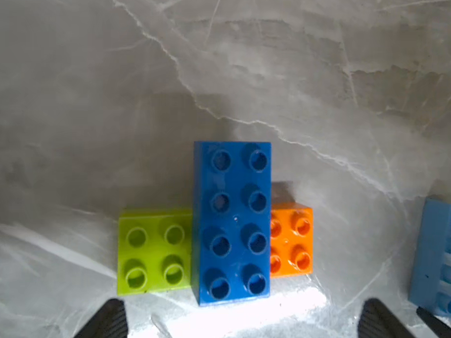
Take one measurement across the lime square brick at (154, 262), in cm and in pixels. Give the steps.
Actual size ≈ 3.5 cm
Opposite edges: (154, 292), (155, 210)
Size in the image = √((155 - 154)² + (292 - 210)²) = 82 px
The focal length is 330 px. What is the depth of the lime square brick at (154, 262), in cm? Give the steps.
Depth = focal length · actual size / size in the image = 330 · 3.5 / 82 = 14.1 cm
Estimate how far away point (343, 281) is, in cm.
19.9
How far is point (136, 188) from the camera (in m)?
0.16
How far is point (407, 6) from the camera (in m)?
0.22
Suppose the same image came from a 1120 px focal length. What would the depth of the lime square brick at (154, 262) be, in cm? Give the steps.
Depth = focal length · actual size / size in the image = 1120 · 3.5 / 82 = 47.8 cm
